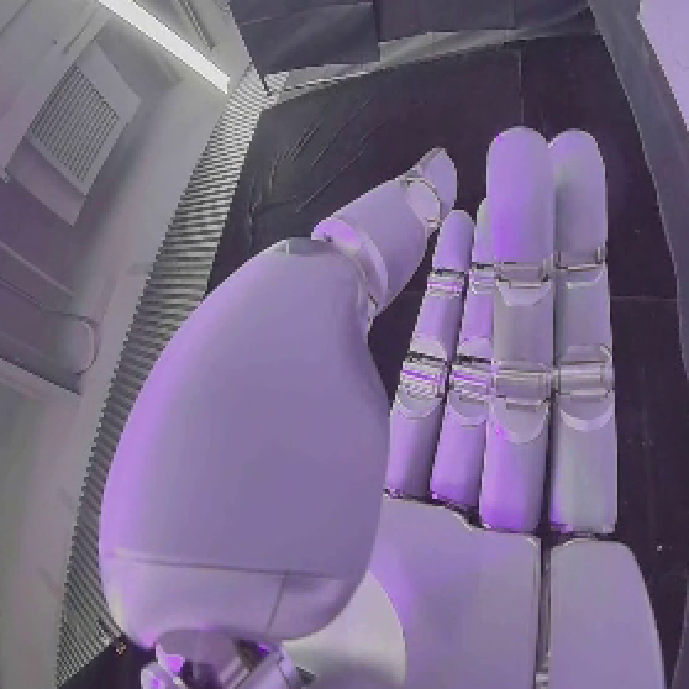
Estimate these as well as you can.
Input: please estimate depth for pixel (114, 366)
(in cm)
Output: 146.9 cm
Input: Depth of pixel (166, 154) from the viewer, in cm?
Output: 184.1 cm
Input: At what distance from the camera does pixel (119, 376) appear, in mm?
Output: 1450 mm
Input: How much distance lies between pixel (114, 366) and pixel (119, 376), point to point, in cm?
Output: 6.1 cm
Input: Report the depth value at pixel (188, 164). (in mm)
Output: 1844 mm
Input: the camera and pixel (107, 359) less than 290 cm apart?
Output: yes
